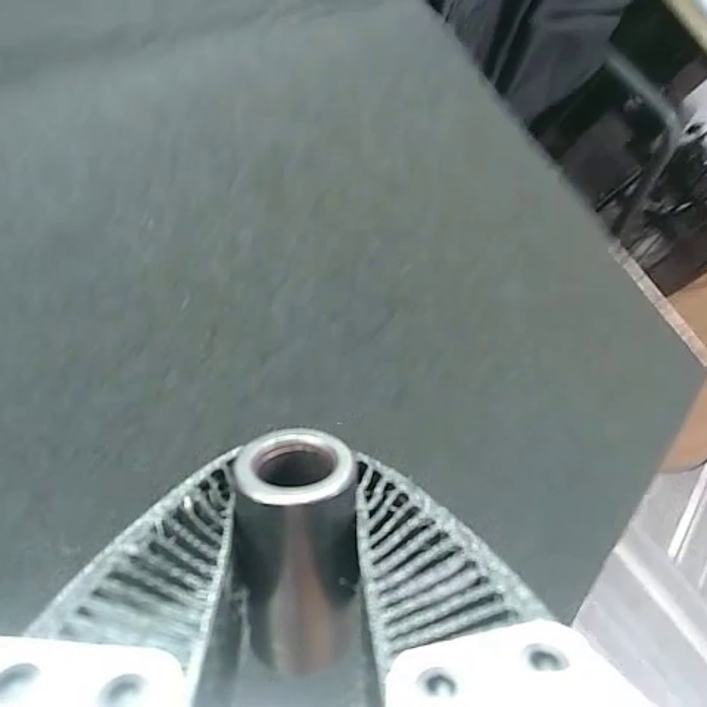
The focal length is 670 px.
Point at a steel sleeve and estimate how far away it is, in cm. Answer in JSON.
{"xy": [293, 560], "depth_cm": 10.6}
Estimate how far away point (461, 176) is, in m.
0.354
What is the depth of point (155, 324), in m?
0.232
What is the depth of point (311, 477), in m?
0.118
